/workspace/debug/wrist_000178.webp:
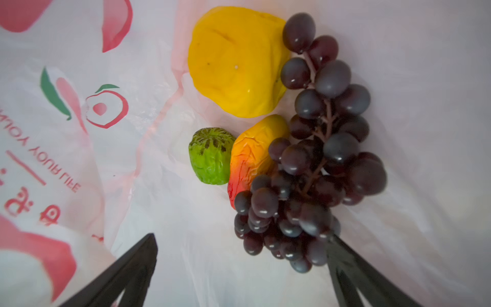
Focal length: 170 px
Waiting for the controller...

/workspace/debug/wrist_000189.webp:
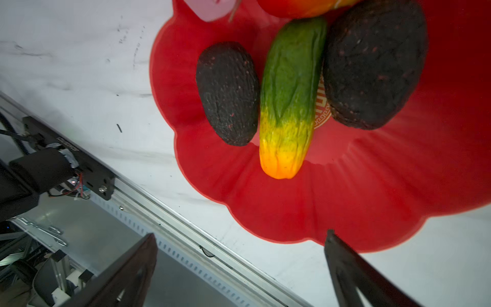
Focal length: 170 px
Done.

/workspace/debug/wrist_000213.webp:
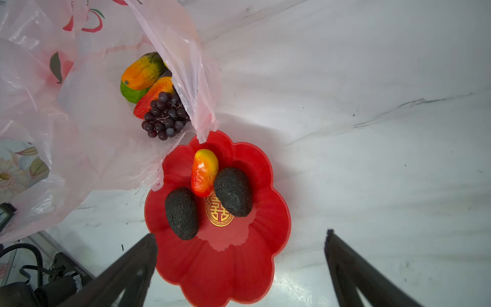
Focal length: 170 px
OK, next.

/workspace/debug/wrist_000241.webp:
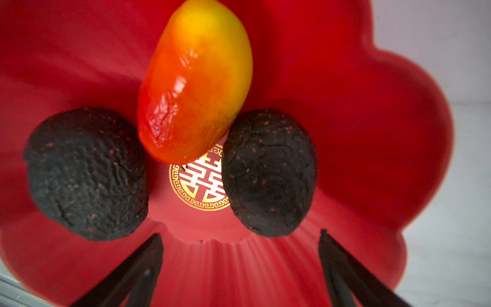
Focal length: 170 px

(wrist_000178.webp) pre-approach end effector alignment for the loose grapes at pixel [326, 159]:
right by 58 millimetres / up by 30 millimetres
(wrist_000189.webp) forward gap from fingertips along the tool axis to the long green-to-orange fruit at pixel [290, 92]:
65 millimetres
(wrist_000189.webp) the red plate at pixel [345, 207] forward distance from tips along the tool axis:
59 millimetres
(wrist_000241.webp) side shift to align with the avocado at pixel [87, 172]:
left by 74 millimetres
